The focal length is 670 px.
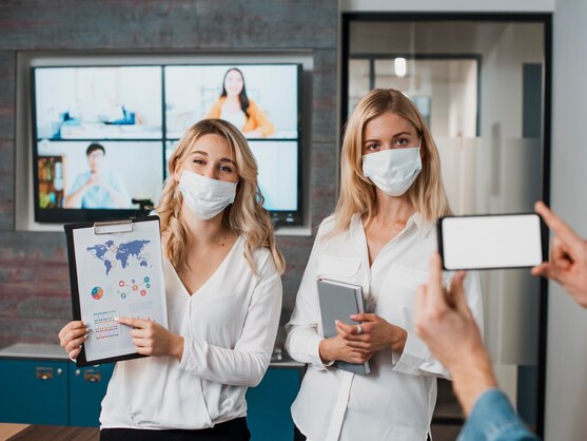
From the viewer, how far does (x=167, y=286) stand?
79.0 inches

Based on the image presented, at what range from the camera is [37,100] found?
147 inches

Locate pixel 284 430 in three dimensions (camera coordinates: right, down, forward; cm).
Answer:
(-5, 103, 328)

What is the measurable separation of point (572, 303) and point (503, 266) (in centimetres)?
237

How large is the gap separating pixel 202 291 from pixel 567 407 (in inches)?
86.4

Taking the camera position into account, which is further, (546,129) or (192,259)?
(546,129)

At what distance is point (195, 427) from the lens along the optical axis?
1.88 m

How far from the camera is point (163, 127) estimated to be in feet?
12.1

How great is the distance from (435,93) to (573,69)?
2.51 feet

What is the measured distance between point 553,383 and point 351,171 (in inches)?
88.6

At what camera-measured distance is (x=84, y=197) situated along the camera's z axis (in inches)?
147

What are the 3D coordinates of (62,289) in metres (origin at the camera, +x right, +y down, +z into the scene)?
(-1.30, 0.39, 3.76)

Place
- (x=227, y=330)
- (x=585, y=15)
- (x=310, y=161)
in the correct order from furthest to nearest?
(x=310, y=161), (x=585, y=15), (x=227, y=330)

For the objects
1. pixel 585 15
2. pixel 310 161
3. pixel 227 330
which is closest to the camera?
pixel 227 330

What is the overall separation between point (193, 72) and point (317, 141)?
2.56 ft

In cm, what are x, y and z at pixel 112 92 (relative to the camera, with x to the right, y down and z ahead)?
(-101, -71, 371)

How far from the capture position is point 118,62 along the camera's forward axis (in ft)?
12.3

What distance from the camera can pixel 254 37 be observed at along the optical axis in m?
3.57

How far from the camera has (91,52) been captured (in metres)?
3.75

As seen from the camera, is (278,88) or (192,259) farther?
(278,88)

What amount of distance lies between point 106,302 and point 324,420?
703 millimetres

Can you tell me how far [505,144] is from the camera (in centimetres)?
381
